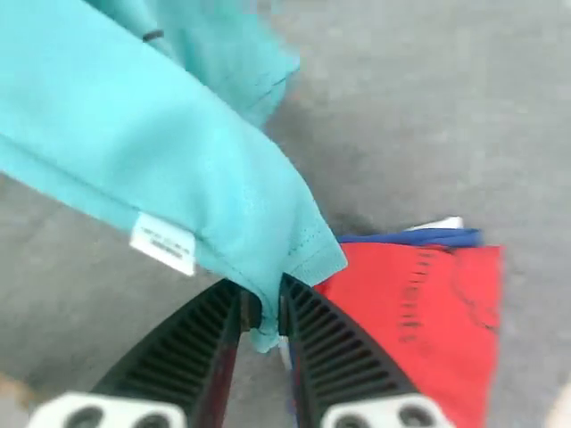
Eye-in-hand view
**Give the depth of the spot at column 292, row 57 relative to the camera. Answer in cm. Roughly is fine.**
About 29 centimeters

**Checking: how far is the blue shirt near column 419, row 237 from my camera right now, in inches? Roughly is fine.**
About 13 inches

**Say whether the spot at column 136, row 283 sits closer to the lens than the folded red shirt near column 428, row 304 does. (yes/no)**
Yes

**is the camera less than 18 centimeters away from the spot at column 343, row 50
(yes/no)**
No

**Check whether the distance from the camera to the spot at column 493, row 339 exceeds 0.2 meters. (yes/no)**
Yes

